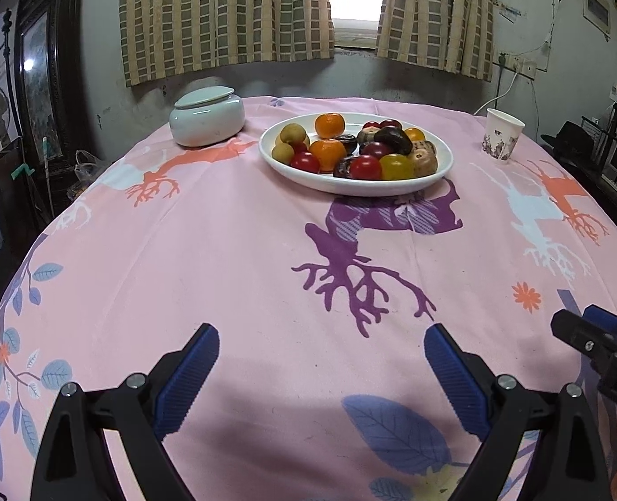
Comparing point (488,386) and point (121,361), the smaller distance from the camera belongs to point (488,386).
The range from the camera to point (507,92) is seventy-eight centimetres.
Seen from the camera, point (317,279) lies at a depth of twenty centimetres.
